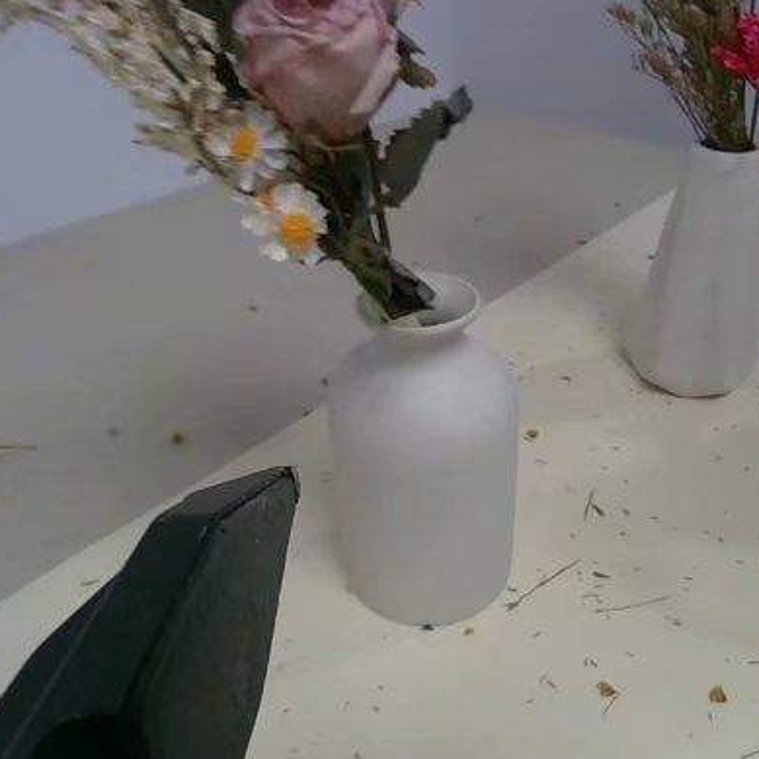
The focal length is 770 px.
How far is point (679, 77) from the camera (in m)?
0.38
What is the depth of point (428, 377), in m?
0.27
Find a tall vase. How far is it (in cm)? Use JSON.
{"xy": [424, 399], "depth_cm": 26.7}
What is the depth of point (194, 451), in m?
0.42
